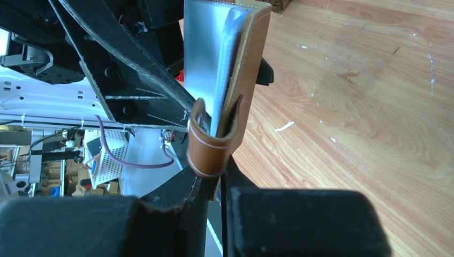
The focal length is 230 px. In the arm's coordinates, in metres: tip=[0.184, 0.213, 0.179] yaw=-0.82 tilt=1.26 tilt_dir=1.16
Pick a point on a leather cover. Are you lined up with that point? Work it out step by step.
Leather cover: at (210, 149)
Spot straight below the gripper: (339, 160)
Offset right in the image ≈ 0.042 m, after correcting for the viewing angle (in raw pixels, the point is left of the landing spot)
Offset up in the image ≈ -0.001 m
Image right, in the arm's axes = (cos(yaw), sin(yaw)) = (cos(-0.82), sin(-0.82)) = (0.682, -0.731)
Image up, in the arm's axes = (-sin(yaw), cos(yaw)) = (0.731, 0.682)
Move = offset right × image right + offset up × image up = 0.042 × (0.682, -0.731) + (-0.001) × (0.731, 0.682) = (0.028, -0.031) m
Target = tip + move = (0.184, 0.213) + (0.028, -0.031) = (0.212, 0.182) m
Distance to move = √(0.028² + (-0.031)²) = 0.042 m
Lined up (within 0.02 m)? 0.042 ≥ 0.02, so no
